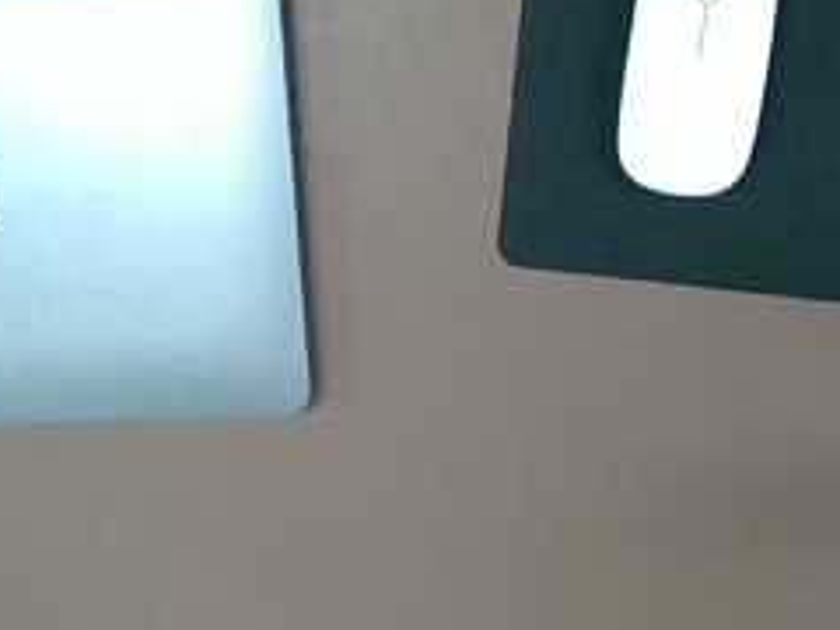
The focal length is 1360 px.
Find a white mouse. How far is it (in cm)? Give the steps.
Pixel: (698, 57)
Edges: (632, 47), (767, 66)
Span in pixels = √((767 - 632)² + (66 - 47)²) = 136 px
Actual span ≈ 5.6 cm
Distance = focal length × actual span / span in pixels = 1360 × 5.6 / 136 = 56.0 cm
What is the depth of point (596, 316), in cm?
60.9
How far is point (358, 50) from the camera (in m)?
0.59
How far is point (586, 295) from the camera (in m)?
0.61
